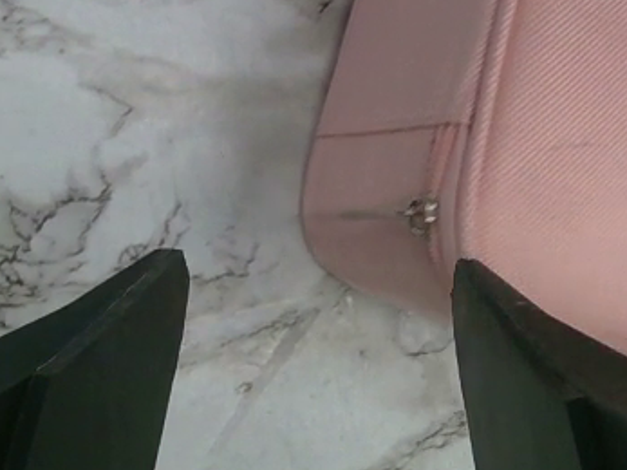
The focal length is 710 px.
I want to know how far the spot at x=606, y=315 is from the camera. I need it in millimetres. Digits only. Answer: 196
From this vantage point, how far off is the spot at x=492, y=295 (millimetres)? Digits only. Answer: 116
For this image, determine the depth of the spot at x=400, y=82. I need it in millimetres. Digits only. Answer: 209
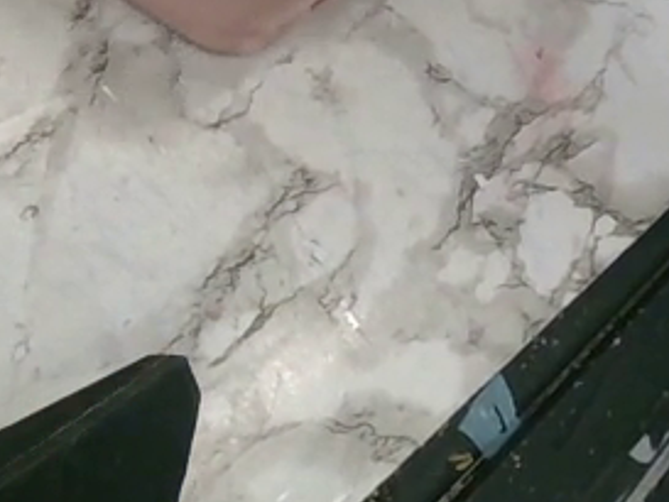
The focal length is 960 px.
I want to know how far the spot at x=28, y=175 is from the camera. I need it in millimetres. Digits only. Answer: 325
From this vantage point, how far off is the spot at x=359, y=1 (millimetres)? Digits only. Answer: 411
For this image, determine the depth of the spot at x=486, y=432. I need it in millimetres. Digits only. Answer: 410
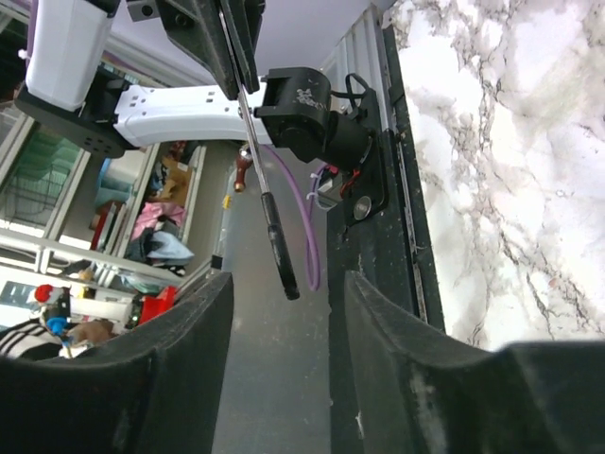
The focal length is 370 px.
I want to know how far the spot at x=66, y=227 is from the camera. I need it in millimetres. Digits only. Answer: 2012
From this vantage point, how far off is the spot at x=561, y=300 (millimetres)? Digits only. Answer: 242
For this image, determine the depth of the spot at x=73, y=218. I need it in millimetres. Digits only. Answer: 2029
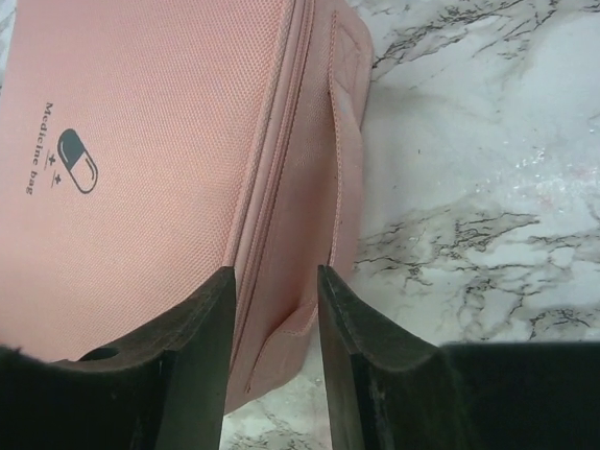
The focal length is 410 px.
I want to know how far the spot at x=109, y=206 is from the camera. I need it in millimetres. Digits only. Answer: 192
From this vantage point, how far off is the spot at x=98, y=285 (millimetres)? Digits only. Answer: 194
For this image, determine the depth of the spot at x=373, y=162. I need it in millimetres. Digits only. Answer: 246
